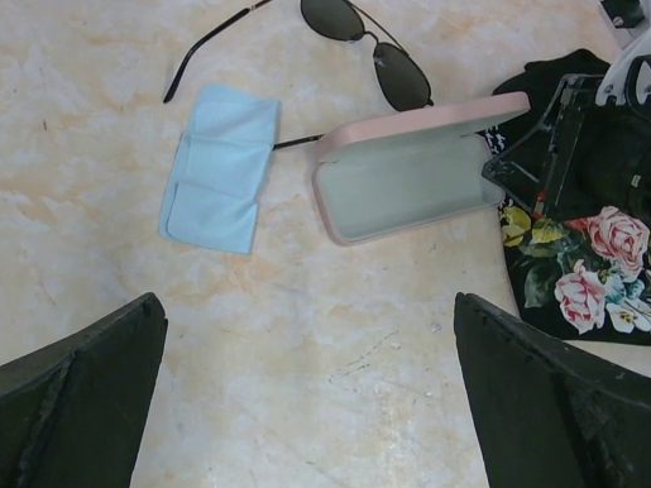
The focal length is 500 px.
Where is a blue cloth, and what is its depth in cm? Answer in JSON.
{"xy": [219, 168], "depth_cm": 37.4}
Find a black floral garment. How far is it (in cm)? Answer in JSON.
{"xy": [604, 281], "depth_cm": 41.9}
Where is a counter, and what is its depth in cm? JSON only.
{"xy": [23, 66], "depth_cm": 36.6}
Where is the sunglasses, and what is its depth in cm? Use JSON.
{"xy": [335, 13], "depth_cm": 39.5}
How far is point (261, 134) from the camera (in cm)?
39.1
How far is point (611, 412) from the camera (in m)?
0.072
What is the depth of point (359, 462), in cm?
35.7
